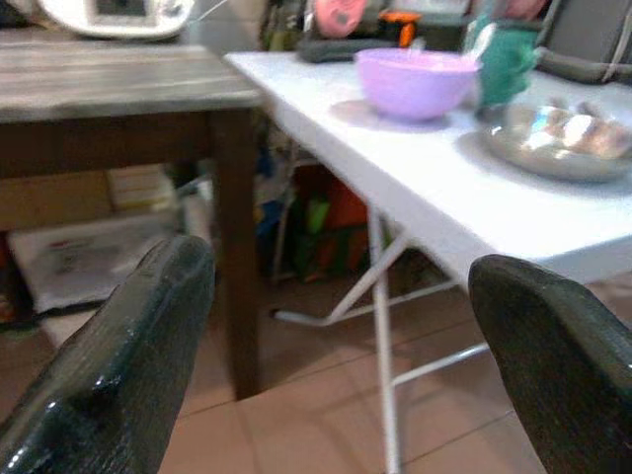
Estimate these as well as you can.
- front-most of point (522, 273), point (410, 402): Point (522, 273)
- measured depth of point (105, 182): 0.990 m
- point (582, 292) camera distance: 0.073 m
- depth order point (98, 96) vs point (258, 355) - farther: Point (258, 355)
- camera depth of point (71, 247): 0.940 m
